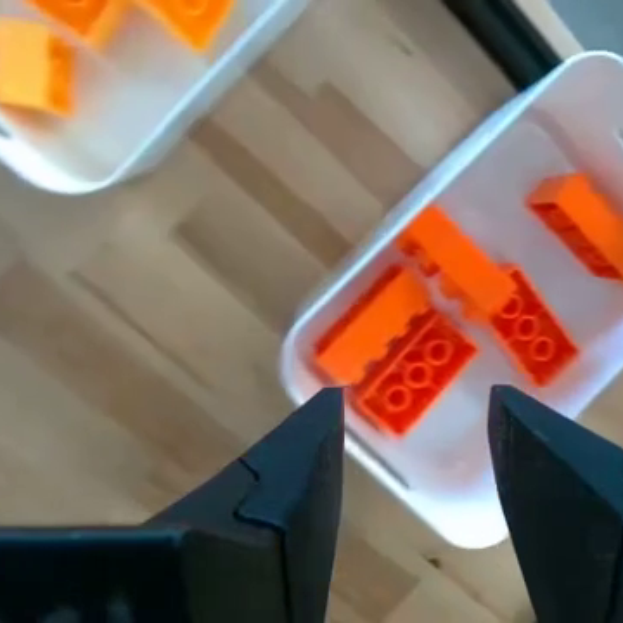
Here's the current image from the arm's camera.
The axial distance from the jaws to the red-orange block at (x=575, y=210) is 19.2 cm.
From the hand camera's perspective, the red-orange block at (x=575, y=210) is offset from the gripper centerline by 0.4 cm up.
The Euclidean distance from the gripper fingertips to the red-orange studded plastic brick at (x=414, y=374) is 19.2 cm.
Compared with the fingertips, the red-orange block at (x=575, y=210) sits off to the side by 9.4 cm to the right.
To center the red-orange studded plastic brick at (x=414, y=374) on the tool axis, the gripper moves 1.3 cm to the right and 8.1 cm down.
